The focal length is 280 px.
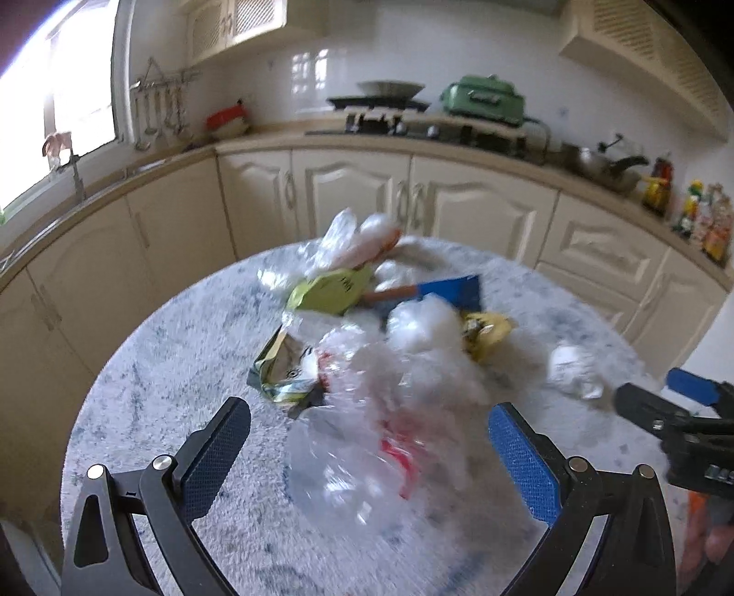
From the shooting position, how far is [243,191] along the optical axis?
984 millimetres

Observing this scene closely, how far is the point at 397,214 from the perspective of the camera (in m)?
0.852

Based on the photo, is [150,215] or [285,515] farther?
[150,215]

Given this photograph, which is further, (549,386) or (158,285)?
(158,285)

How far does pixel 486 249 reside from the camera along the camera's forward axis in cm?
76.0

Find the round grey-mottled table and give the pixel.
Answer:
(161,357)

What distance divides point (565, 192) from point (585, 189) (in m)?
0.055

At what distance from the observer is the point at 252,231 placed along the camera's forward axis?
109.0 cm

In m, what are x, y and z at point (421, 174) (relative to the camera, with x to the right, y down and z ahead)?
(0.152, -0.367, 0.731)

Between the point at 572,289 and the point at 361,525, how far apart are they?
80.0 centimetres

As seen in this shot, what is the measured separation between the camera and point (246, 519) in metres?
0.151

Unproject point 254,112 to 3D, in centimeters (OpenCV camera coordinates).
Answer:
(-68.0, -119.1, 137.0)

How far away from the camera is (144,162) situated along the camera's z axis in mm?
960

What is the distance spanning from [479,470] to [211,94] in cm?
178.8

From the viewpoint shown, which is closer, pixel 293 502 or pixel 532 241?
pixel 293 502

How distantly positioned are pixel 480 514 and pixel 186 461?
0.182m

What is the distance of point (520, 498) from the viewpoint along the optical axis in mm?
151

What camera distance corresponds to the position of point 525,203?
0.619 m
